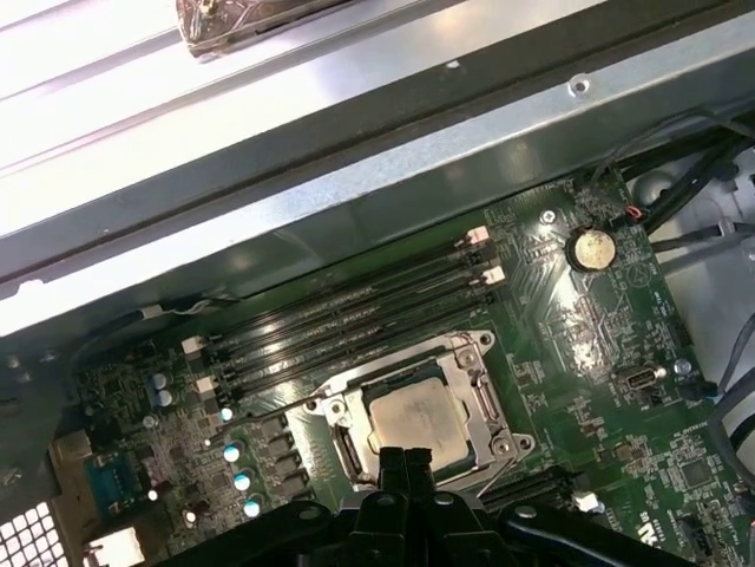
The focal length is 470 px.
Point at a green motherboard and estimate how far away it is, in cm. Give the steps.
Position in the image: (227, 418)
Opposite edges: (164, 537), (693, 357)
Apparent span = sqrt((693 - 164)^2 + (537 - 357)^2) = 559 px
True span: about 28.3 cm
Depth = focal length * true span / apparent span = 470 * 28.3 / 559 = 23.8 cm
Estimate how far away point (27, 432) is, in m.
0.178
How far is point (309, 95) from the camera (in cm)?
27.2
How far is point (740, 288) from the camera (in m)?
0.247
